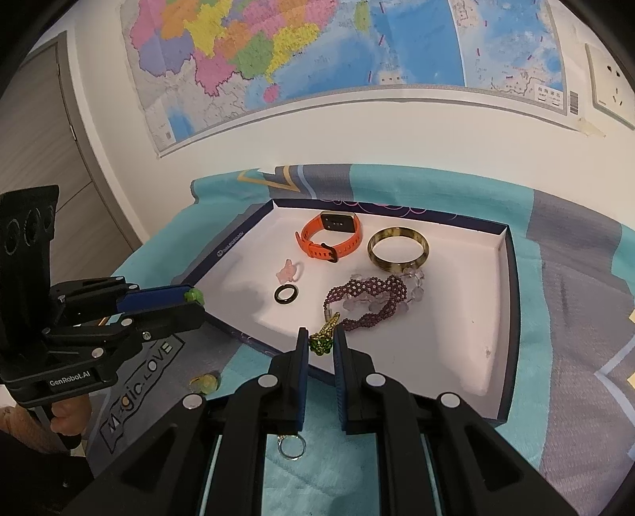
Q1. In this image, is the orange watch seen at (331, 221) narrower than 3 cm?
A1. No.

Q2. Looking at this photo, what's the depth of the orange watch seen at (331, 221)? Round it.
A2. 27 cm.

